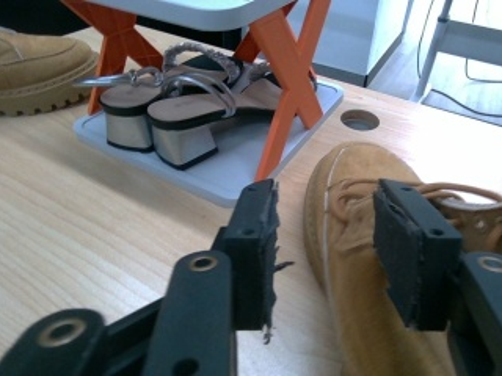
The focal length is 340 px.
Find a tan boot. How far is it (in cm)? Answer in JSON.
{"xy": [24, 66], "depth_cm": 38.6}
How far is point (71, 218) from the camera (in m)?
0.30
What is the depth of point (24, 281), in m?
0.26
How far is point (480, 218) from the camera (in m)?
0.17
